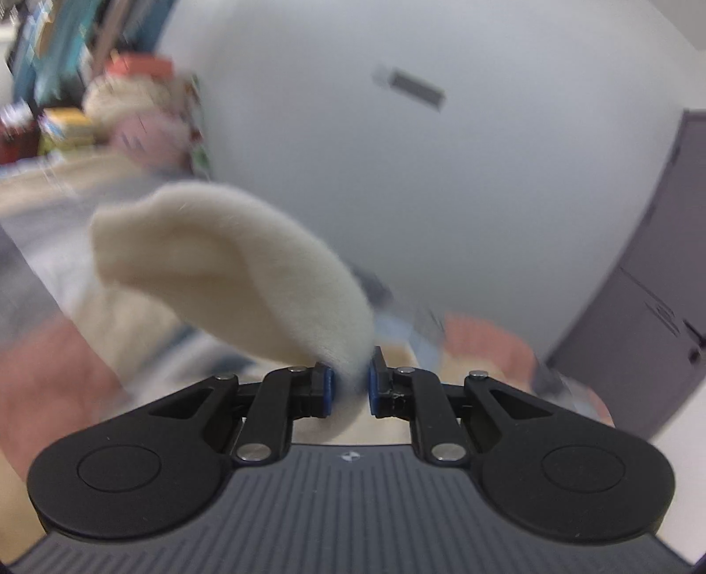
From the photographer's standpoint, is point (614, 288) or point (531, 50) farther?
point (614, 288)

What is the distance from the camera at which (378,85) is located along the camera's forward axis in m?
1.45

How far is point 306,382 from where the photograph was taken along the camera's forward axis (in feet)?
0.34

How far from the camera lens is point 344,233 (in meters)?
1.79

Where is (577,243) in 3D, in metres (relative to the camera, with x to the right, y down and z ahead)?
(1.264, -0.209, 1.576)

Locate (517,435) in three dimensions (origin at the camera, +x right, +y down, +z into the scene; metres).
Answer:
(0.037, 0.034, 0.064)

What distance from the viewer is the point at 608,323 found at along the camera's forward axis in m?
1.52

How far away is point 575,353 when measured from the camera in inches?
67.96

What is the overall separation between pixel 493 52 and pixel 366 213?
1.08 meters

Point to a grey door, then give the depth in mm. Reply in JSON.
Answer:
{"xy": [640, 318], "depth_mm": 1246}

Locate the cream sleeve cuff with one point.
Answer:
[229,265]

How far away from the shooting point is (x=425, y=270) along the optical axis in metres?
1.79

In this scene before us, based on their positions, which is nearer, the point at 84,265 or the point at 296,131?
the point at 84,265

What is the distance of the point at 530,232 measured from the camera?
160.2 centimetres

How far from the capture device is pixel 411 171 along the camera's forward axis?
1592mm

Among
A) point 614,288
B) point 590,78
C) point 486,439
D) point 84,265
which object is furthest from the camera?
point 614,288

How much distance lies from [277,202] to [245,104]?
1.920 ft

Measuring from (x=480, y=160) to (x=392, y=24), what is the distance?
32.07 inches

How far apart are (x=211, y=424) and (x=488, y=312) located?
1.93m
